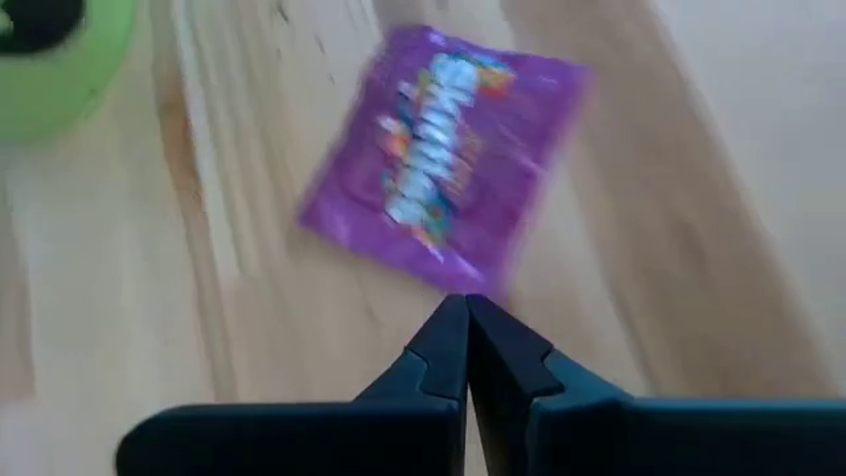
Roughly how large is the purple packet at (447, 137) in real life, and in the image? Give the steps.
Actual size ≈ 8.2 cm
Opposite edges: (395, 266), (484, 49)
Apparent size = √((484 − 395)² + (266 − 49)²) = 235 px
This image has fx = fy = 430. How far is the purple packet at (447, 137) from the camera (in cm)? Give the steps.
Depth = focal length × actual size / apparent size = 430 × 8.2 / 235 = 15.0 cm
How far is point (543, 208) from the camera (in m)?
0.136
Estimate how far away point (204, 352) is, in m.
0.159
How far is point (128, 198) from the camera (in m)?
0.180
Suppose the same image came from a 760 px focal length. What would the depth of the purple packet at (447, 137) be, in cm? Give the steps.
Depth = focal length × actual size / apparent size = 760 × 8.2 / 235 = 26.5 cm
